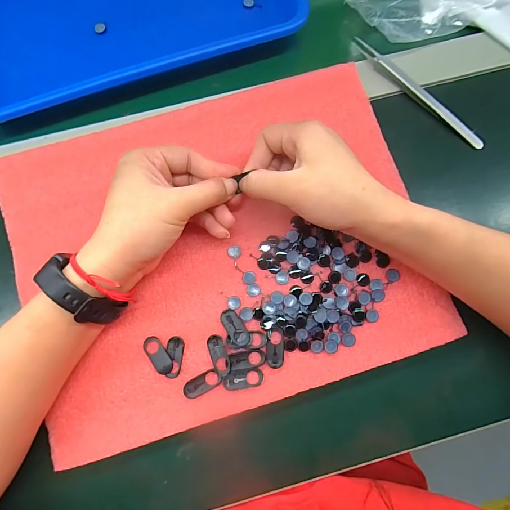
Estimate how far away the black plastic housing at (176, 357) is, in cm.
25.6
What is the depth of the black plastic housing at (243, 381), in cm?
25.2
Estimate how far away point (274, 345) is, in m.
0.255
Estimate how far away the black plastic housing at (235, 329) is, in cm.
25.9
